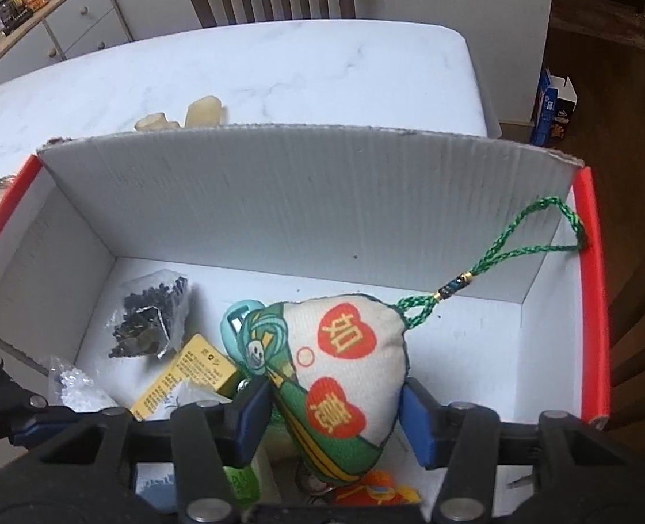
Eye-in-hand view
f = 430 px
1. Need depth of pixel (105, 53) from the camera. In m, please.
approx. 0.527 m
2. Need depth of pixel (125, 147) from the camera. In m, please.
approx. 0.189 m
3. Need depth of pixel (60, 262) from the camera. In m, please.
approx. 0.231 m
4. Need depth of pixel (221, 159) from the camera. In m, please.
approx. 0.185 m
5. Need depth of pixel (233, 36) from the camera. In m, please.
approx. 0.456 m
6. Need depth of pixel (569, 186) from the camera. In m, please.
approx. 0.140 m
